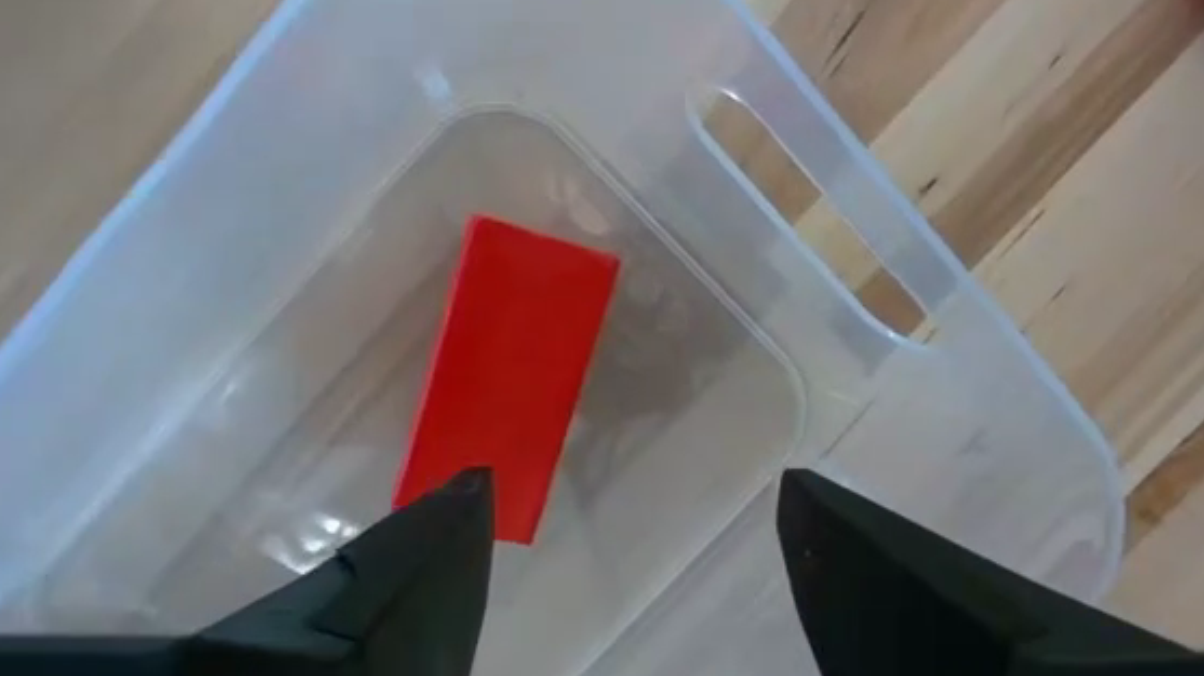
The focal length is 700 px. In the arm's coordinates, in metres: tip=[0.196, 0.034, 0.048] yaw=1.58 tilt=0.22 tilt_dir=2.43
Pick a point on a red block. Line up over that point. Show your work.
Red block: pixel (511, 376)
Where the gripper would land: (591, 413)
Gap right in the image: about -0.020 m
Gap up in the image: about 0.014 m
Image right, in the arm's axes = (cos(yaw), sin(yaw)) = (cos(1.58), sin(1.58)) = (-0.009, 1.000)
Image up, in the arm's axes = (-sin(yaw), cos(yaw)) = (-1.000, -0.009)
Move = gap right * image right + gap up * image up = -0.020 * (-0.009, 1.000) + 0.014 * (-1.000, -0.009) = (-0.014, -0.020) m
Target = tip + move = (0.196, 0.034) + (-0.014, -0.020) = (0.182, 0.014) m
Length of the move = sqrt((-0.014)^2 + (-0.020)^2) = 0.024 m
Lined up before the move (within 0.02 m)? 0.024 >= 0.02, so no
